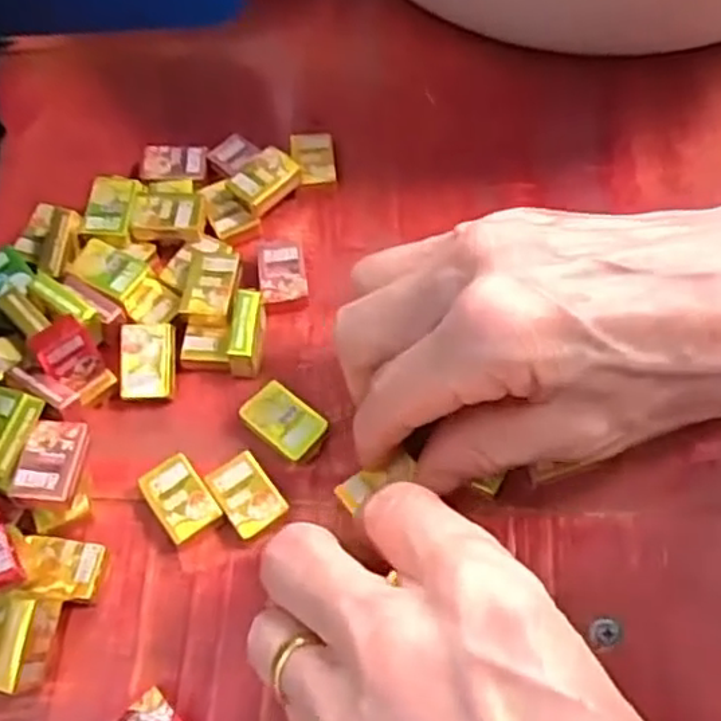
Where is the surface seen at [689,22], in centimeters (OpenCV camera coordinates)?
(12.2, -12.6, 30.4)

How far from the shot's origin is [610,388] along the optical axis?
19.6cm

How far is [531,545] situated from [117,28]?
26.8cm

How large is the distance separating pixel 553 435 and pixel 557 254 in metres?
0.047

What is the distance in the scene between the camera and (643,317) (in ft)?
0.622

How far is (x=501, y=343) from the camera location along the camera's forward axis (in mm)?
186

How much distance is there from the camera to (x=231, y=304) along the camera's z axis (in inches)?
10.63

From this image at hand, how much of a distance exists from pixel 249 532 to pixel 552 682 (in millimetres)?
112

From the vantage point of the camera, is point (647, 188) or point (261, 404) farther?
point (647, 188)

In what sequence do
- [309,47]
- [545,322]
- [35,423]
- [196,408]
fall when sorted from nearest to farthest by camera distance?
1. [545,322]
2. [35,423]
3. [196,408]
4. [309,47]

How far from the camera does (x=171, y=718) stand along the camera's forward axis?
0.713 ft

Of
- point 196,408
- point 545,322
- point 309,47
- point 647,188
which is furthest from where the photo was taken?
point 309,47

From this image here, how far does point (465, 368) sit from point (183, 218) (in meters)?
0.140

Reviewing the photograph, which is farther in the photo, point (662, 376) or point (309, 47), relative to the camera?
point (309, 47)

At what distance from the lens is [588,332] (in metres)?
0.187

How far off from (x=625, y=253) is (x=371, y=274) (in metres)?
0.070

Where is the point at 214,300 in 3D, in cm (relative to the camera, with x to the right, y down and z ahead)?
(-4.9, -2.0, 27.1)

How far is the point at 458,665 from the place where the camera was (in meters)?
0.154

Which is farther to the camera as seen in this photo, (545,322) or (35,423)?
(35,423)

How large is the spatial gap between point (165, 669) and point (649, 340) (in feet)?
0.517

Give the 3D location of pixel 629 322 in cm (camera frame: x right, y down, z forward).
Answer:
(6.2, -0.9, 18.9)

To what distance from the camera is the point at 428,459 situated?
9.20 inches

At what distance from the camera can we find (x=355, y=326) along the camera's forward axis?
0.728 feet
